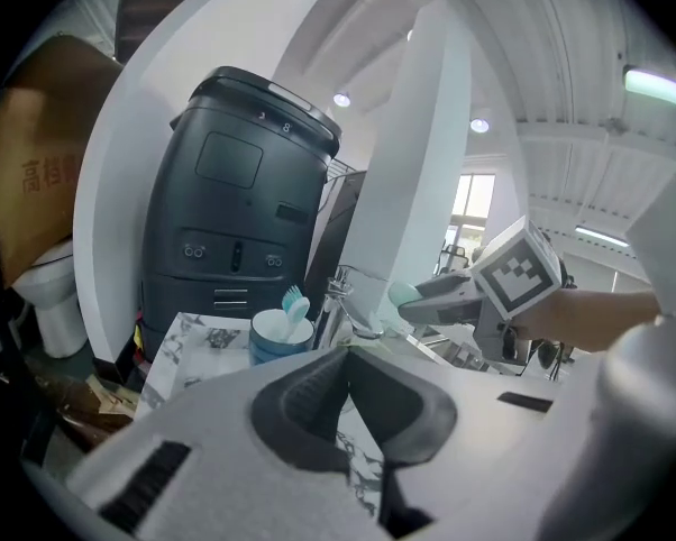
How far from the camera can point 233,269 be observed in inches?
17.62

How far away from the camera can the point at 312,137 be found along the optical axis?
457 mm

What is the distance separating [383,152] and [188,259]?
65.1cm

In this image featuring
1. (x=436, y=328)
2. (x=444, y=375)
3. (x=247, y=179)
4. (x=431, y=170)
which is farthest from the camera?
(x=436, y=328)

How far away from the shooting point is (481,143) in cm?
301.1

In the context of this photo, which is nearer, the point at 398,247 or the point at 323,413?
the point at 323,413

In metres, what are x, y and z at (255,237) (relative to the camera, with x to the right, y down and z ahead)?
(-0.240, -0.095, 0.462)

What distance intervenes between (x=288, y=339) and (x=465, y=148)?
2.316 feet

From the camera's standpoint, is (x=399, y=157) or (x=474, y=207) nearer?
(x=399, y=157)

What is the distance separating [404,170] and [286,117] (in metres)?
0.37

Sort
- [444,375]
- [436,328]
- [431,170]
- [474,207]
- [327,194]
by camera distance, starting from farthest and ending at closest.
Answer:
[474,207], [327,194], [436,328], [431,170], [444,375]

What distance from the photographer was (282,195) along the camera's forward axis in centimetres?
47.3

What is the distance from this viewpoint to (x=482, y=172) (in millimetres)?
3649

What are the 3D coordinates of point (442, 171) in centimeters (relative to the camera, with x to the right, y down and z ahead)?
(28.7, -27.3, 37.5)

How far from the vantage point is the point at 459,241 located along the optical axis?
4.45m

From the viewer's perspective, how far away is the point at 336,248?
32.47 inches

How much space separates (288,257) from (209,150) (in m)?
0.39

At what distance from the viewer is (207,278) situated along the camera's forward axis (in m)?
0.41

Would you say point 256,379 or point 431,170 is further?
point 431,170

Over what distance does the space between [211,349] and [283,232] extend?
38.9 centimetres

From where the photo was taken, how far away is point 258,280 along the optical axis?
510 mm

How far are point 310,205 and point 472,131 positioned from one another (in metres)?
5.60

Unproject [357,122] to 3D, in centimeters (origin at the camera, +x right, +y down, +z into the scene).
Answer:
(54.4, -439.6, 401.9)
